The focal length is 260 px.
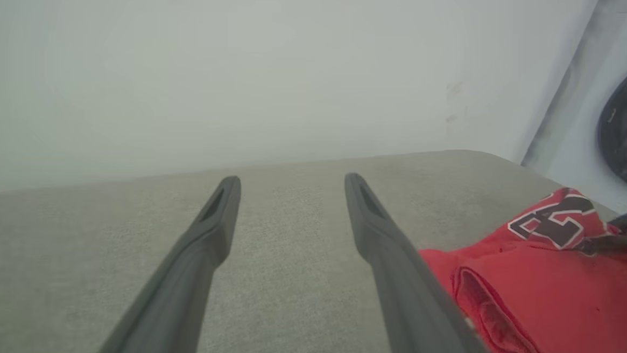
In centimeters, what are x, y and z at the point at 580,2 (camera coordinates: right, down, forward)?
(88.0, -56.8, 80.8)

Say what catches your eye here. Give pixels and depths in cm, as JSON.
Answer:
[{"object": "white washing machine", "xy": [578, 158], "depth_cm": 103.2}]

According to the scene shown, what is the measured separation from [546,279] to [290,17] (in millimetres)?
548

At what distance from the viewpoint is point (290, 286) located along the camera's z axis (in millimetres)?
238

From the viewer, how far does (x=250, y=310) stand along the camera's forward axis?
216mm

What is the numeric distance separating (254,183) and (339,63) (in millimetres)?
369

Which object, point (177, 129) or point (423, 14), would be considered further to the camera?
point (423, 14)

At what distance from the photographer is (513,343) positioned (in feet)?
0.67

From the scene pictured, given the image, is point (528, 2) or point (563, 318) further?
point (528, 2)

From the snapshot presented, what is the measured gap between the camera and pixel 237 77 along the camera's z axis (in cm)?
52.4

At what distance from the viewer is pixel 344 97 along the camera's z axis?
2.112ft

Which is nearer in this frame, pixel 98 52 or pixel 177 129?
pixel 98 52

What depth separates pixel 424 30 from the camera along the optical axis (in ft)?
2.09

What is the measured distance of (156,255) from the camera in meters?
0.25

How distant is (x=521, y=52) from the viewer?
0.81m

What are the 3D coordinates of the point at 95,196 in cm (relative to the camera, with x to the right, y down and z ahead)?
(-28.2, 2.6, 33.1)

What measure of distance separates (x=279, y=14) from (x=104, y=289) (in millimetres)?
509

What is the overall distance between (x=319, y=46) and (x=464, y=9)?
1.351 feet
